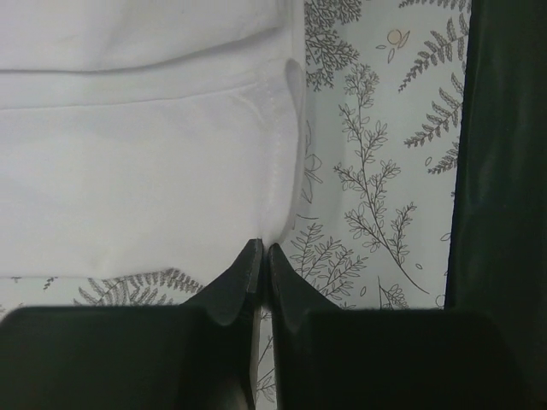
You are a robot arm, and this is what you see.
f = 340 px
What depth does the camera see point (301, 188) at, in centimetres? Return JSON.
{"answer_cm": 17.9}
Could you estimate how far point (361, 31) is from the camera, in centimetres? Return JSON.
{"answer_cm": 17.5}
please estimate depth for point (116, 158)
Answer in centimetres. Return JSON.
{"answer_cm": 18.1}
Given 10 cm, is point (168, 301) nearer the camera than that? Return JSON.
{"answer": false}
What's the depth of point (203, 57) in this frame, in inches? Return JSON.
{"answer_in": 6.8}
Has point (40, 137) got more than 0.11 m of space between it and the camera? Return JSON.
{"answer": true}
